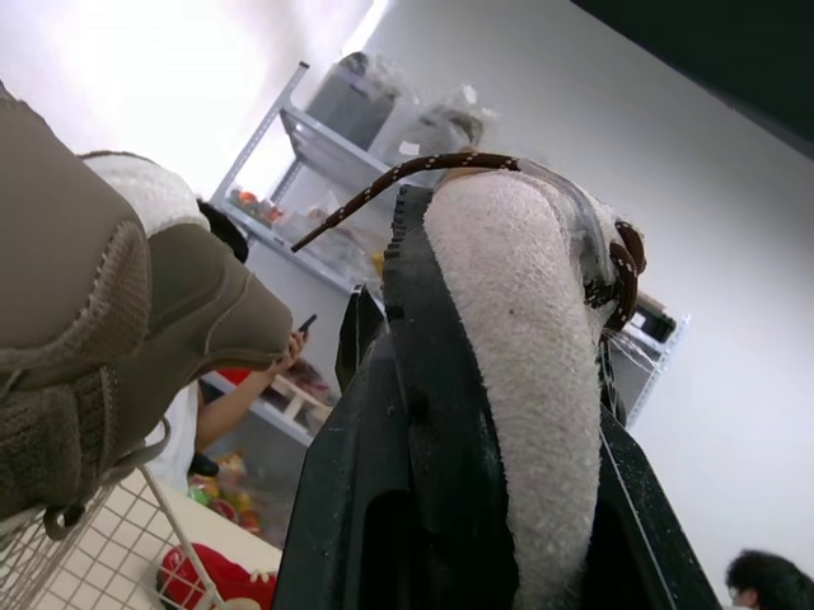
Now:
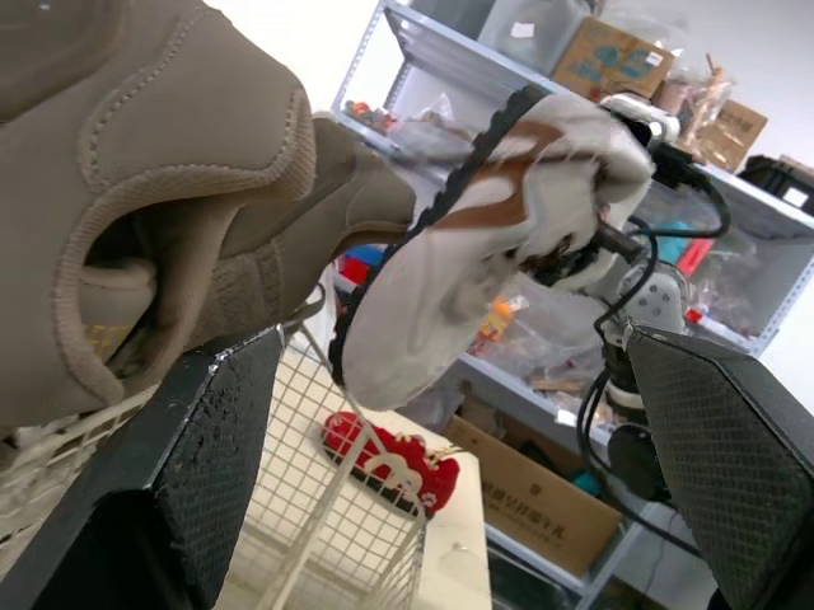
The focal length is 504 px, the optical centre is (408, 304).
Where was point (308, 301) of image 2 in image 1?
[146, 441]
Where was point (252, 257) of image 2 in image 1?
[69, 390]
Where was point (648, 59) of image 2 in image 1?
hidden
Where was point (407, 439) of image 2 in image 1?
[264, 577]
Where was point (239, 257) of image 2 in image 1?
[49, 389]
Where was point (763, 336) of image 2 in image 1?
hidden
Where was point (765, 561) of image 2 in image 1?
on the gripper
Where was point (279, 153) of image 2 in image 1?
[76, 319]
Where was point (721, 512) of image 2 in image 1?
on the gripper
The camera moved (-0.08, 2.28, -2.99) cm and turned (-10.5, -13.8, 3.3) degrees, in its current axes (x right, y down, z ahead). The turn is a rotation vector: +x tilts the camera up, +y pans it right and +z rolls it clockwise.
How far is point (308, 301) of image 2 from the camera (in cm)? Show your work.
Same point in image 1: (146, 441)
Lens distortion: small
With the camera's turn undone = (146, 441) rotated by (10.5, 13.8, -3.3) degrees = (296, 348)
Shift in y = 348 - 301 = 47 px
Pixels from centre = 348 - 304 = 44 px
Depth = (focal length * move down - pixels from centre * move ahead) / shift = (504 * 2.28 - 44 * (-2.99)) / 47 = (1149.12 - (-131.56)) / 47 = 1280.68 / 47 = 27.2 cm
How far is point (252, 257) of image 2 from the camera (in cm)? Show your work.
Same point in image 1: (69, 390)
Lens distortion: small
With the camera's turn undone = (69, 390) rotated by (10.5, 13.8, -3.3) degrees = (229, 306)
Shift in y = 306 - 257 = 49 px
Pixels from centre = 306 - 304 = 2 px
Depth = (focal length * move down - pixels from centre * move ahead) / shift = (504 * 2.28 - 2 * (-2.99)) / 49 = (1149.12 - (-5.98)) / 49 = 1155.1 / 49 = 23.6 cm
